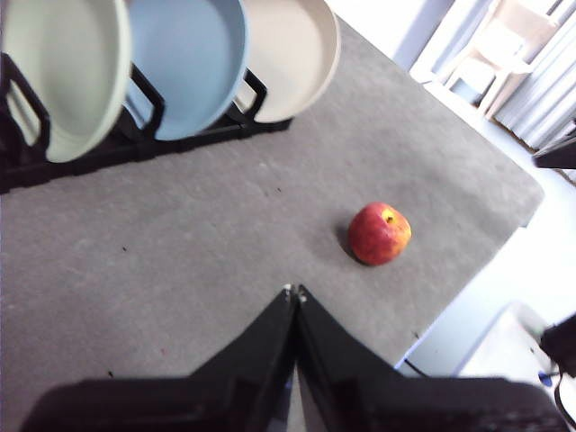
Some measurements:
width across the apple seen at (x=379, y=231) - 7.4 centimeters
